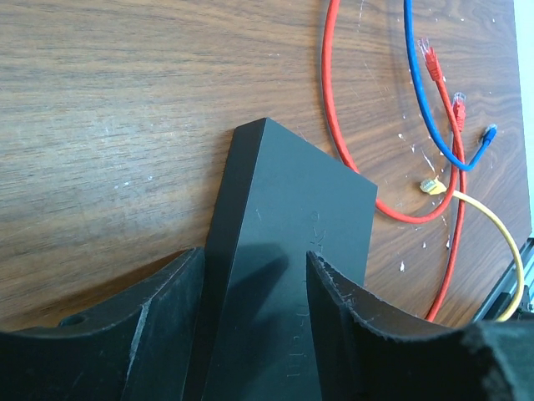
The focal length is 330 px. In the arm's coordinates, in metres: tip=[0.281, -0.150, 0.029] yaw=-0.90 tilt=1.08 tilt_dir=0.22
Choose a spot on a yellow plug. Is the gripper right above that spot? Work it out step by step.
Yellow plug: at (432, 187)
Spot straight below the gripper: (254, 256)
Gap right in the picture ≈ 0.220 m
Gap up in the picture ≈ 0.052 m
Picture right, in the arm's axes = (cos(yaw), sin(yaw)) = (cos(-0.90), sin(-0.90)) = (0.622, -0.783)
Picture up, in the arm's axes = (-sin(yaw), cos(yaw)) = (0.783, 0.622)
Move = gap right × picture right + gap up × picture up = 0.220 × (0.622, -0.783) + 0.052 × (0.783, 0.622) = (0.178, -0.140) m
Goal = tip + move = (0.281, -0.150) + (0.178, -0.140) = (0.459, -0.290) m
Length of the move = √(0.178² + (-0.140)²) = 0.226 m
Lined up (within 0.02 m)? 0.226 ≥ 0.02, so no
